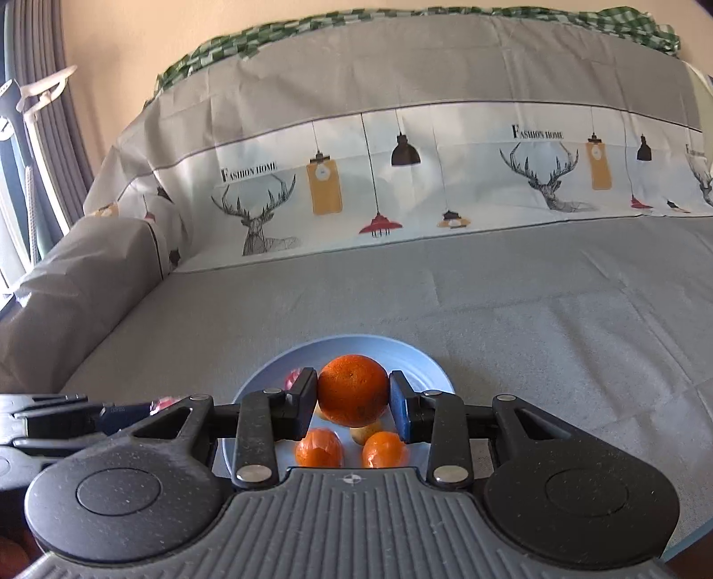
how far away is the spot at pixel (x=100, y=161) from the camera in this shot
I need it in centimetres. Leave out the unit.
79.4
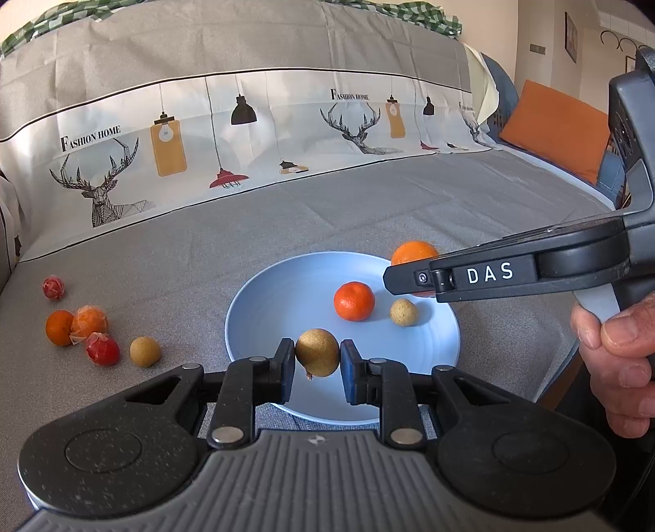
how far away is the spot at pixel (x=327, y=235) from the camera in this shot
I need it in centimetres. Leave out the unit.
41.0
